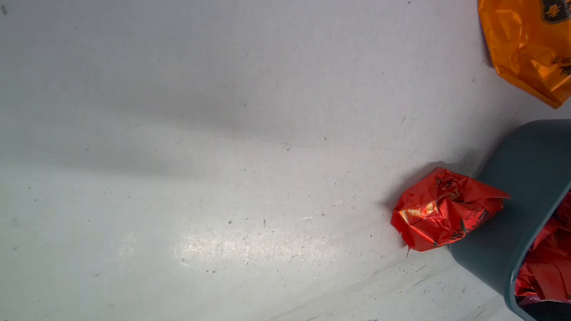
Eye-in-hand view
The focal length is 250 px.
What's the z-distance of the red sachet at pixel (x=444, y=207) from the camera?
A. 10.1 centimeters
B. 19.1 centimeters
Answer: B
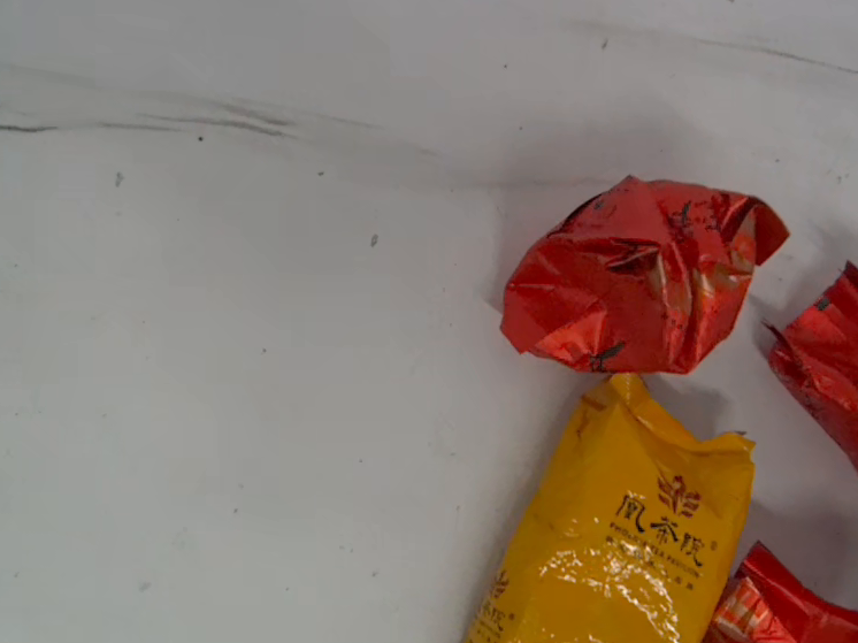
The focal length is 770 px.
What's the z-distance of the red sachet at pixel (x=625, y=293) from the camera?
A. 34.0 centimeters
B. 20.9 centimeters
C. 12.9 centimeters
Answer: B
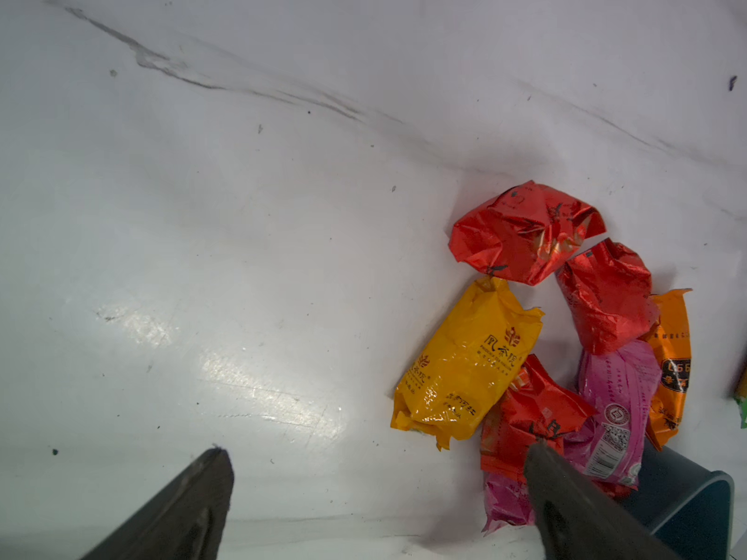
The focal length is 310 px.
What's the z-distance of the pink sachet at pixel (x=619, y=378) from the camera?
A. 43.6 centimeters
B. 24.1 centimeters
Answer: B
